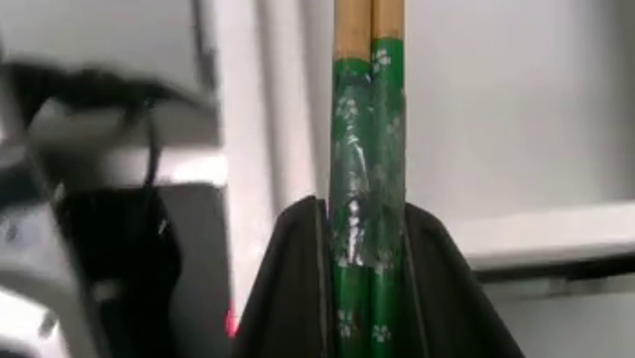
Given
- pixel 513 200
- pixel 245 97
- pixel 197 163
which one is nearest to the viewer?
pixel 245 97

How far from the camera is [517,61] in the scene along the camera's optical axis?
0.434 m

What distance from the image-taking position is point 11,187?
338 mm

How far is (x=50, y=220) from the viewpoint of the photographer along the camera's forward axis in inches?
13.55

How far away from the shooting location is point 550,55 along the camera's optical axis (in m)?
0.435

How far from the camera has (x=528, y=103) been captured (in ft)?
1.401

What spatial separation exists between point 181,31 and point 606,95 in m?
0.551

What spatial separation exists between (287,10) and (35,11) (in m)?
0.663

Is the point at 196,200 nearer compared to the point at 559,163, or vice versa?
the point at 559,163

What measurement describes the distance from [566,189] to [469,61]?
114 mm

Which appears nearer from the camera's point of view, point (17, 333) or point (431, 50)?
point (17, 333)

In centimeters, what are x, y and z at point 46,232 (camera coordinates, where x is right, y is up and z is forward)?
(-15.8, -3.2, 34.2)

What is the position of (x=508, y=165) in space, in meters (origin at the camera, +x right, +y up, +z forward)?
(0.134, 0.009, 0.417)

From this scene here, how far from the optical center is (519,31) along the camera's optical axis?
0.439 metres

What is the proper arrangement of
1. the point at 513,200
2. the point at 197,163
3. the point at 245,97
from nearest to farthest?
1. the point at 245,97
2. the point at 513,200
3. the point at 197,163

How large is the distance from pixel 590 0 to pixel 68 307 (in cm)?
41.4

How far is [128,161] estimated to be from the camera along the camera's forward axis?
0.567 m

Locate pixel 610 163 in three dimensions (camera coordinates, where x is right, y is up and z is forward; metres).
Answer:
(0.206, 0.011, 0.416)

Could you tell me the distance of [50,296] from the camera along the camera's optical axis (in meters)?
0.330

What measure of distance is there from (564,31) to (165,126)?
353mm

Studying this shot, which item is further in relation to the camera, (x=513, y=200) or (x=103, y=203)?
(x=103, y=203)

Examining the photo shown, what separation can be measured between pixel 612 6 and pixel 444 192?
0.189 m

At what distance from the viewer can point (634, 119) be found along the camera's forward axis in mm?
423
